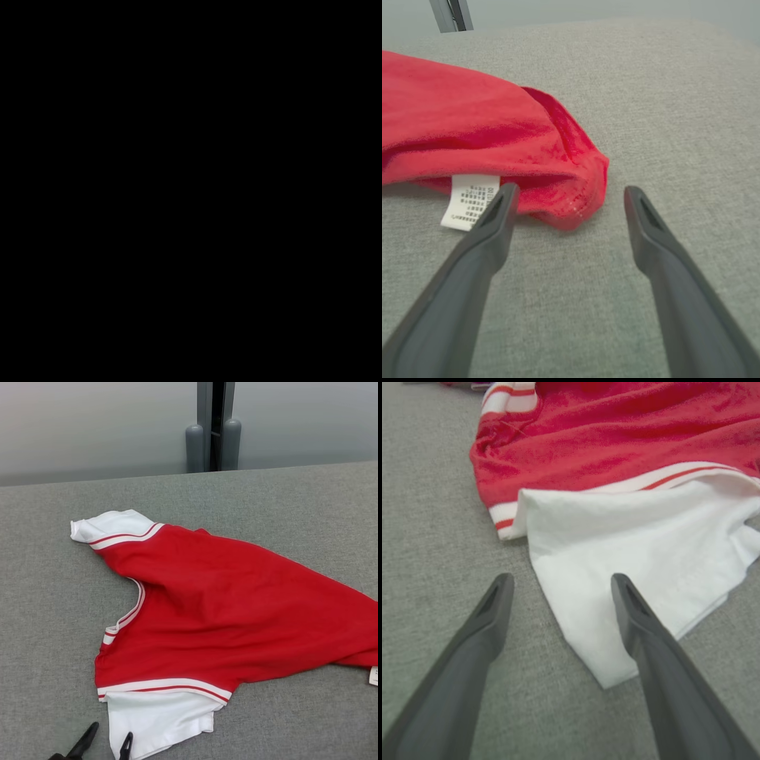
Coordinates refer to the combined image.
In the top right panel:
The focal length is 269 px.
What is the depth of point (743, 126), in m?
0.188
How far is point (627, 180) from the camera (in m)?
0.155
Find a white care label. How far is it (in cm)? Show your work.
Location: (468, 201)
Endpoints: (463, 230), (477, 174)
Apparent size = √((477 − 463)² + (230 − 174)²) = 58 px
Actual size ≈ 2.8 cm
Distance from the camera = focal length × actual size / apparent size = 269 × 2.8 / 58 = 13.0 cm
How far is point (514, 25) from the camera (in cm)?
64.2
